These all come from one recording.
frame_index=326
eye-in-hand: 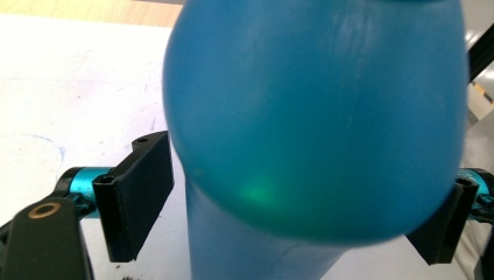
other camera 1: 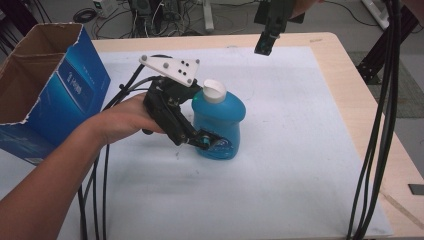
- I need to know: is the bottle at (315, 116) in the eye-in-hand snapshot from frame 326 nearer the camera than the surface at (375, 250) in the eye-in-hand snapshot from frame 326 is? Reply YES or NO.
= YES
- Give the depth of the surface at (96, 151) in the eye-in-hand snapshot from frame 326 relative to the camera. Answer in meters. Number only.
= 0.21
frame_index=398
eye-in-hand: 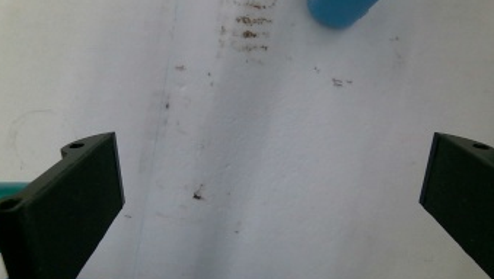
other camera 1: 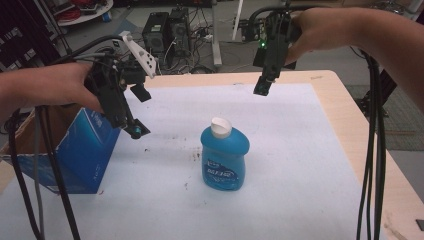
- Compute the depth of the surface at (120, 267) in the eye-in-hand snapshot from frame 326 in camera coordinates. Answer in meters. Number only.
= 0.16
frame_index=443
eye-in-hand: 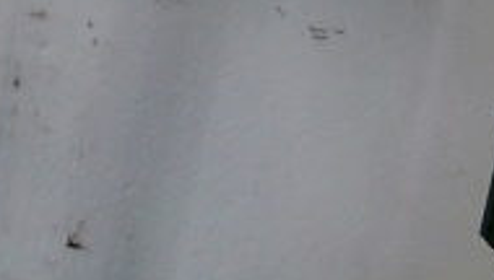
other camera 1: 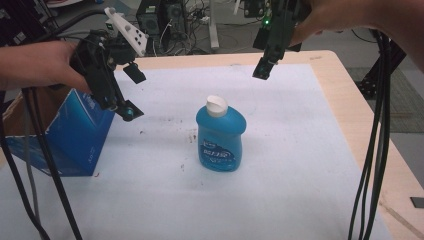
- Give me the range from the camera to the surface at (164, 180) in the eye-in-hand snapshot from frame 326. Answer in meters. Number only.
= 0.10
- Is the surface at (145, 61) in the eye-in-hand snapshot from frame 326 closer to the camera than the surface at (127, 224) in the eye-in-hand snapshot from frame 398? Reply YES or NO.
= NO
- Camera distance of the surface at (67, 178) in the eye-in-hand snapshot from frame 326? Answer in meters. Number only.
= 0.08
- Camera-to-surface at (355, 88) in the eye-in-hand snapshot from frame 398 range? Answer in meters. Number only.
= 0.26
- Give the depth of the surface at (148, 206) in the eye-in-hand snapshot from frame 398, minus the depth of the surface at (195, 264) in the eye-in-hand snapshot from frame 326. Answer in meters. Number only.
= 0.10
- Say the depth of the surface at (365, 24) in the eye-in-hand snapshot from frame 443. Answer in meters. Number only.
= 0.27
